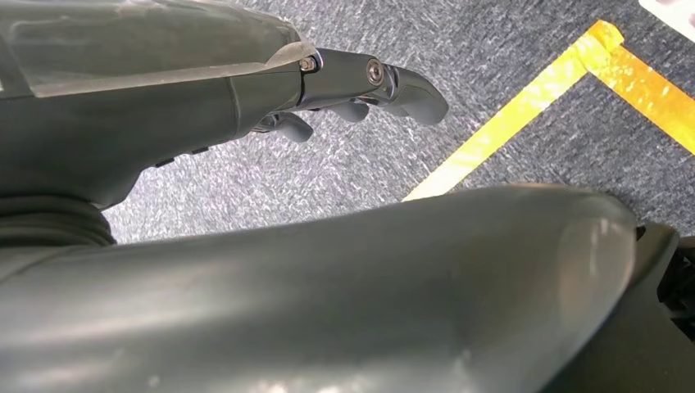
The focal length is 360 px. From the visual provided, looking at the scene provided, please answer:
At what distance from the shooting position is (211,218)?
101.1cm

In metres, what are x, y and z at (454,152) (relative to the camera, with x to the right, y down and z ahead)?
(0.177, -0.077, 0.587)

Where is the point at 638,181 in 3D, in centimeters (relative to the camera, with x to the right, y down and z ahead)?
(37.5, -2.3, 45.2)

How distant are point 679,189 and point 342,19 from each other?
58.4 centimetres

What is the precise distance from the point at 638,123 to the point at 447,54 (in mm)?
279

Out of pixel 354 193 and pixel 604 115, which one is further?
pixel 354 193

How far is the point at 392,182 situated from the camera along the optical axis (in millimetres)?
666

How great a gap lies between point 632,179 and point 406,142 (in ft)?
1.082

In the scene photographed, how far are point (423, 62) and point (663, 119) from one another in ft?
1.097

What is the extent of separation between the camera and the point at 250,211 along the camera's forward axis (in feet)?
2.989

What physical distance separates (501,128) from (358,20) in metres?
0.327

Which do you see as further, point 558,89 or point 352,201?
point 352,201

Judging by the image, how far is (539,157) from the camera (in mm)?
516

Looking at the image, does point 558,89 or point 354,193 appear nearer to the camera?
point 558,89

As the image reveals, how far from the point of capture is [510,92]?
52.6 centimetres

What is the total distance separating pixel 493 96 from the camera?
54.0cm

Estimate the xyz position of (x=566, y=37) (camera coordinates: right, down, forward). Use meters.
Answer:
(0.297, -0.220, 0.475)

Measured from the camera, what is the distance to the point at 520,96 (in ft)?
1.705

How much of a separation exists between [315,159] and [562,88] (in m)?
0.463

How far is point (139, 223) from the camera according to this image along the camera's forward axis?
4.196ft

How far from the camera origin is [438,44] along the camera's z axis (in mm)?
575
